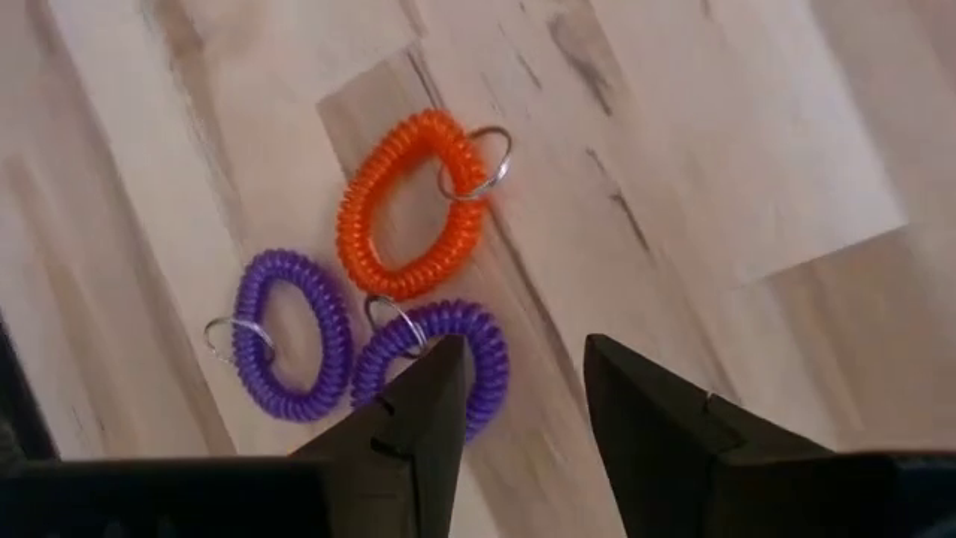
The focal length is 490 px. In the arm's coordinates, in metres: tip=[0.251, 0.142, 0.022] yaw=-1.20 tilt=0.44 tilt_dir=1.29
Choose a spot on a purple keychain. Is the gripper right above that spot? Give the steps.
Purple keychain: at (489, 360)
Going straight down, the gripper lands at: (566, 323)
Gap right in the picture ≈ -0.021 m
Gap up in the picture ≈ -0.011 m
Picture right, in the arm's axes = (cos(yaw), sin(yaw)) = (cos(-1.20), sin(-1.20)) = (0.362, -0.932)
Picture up, in the arm's axes = (-sin(yaw), cos(yaw)) = (0.932, 0.362)
Move = gap right × picture right + gap up × picture up = -0.021 × (0.362, -0.932) + (-0.011) × (0.932, 0.362) = (-0.018, 0.016) m
Target = tip + move = (0.251, 0.142) + (-0.018, 0.016) = (0.233, 0.158) m
Distance to move = √((-0.018)² + 0.016²) = 0.024 m
Lined up (within 0.02 m)? 0.024 ≥ 0.02, so no
